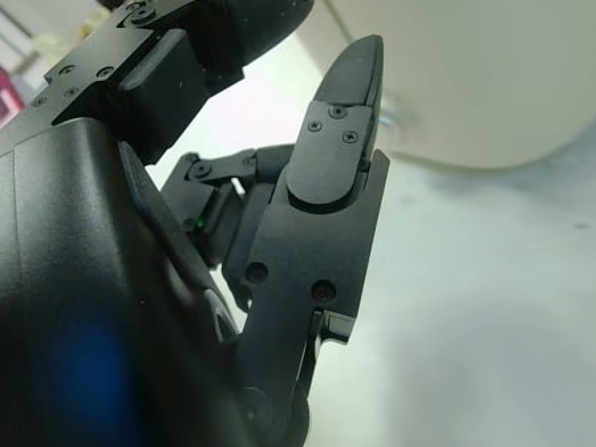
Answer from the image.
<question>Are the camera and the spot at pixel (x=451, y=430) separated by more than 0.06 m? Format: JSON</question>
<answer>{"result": true}</answer>
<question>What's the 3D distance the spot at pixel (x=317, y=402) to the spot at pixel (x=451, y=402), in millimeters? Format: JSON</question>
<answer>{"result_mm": 49}</answer>
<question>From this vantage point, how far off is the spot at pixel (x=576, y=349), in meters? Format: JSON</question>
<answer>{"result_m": 0.12}</answer>
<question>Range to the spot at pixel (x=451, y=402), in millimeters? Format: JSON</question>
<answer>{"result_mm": 133}</answer>
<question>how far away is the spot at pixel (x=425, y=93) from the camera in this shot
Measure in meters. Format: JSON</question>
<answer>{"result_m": 0.15}</answer>
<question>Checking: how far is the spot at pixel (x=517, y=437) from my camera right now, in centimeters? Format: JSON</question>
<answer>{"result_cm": 12}</answer>
